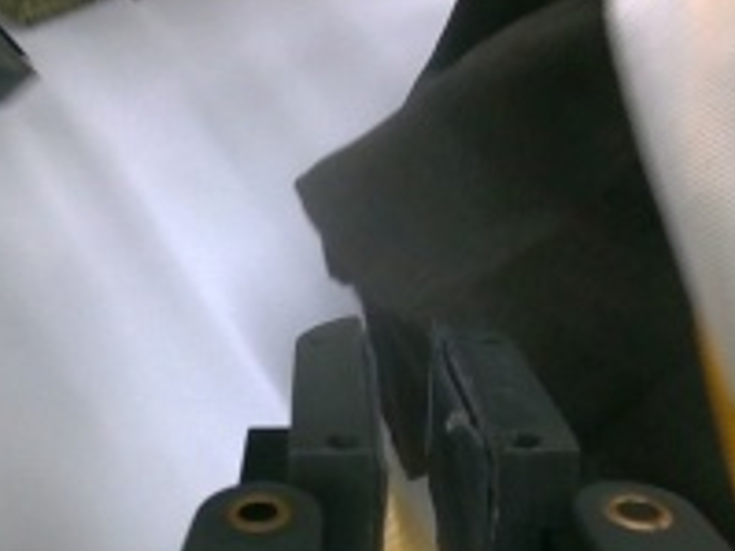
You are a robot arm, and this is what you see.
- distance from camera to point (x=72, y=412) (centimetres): 23.5
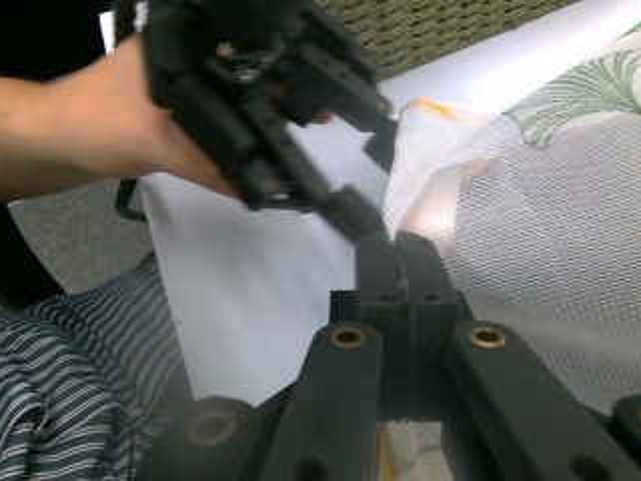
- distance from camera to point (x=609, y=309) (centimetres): 9.3
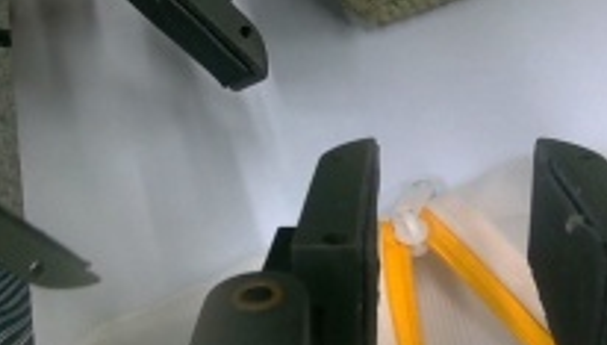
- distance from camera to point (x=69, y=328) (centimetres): 18.0
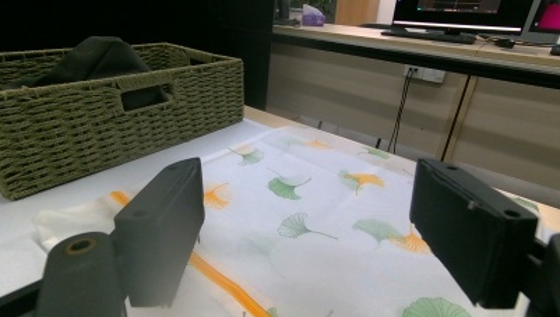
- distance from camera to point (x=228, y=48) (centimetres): 138.6
